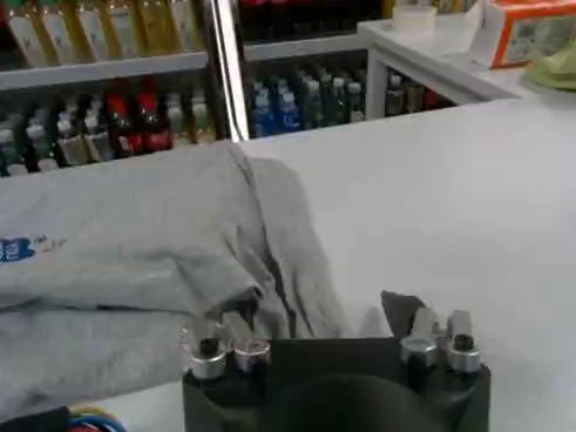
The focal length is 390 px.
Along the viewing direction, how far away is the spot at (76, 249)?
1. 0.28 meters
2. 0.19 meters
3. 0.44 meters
1
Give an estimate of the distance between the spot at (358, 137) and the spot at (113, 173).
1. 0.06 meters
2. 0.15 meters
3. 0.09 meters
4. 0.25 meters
4
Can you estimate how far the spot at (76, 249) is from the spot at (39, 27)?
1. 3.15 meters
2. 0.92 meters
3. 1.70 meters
2
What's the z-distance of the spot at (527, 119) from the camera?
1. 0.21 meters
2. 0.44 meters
2
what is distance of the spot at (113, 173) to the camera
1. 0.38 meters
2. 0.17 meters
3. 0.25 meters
1
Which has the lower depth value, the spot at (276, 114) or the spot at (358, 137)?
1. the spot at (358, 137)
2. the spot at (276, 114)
1
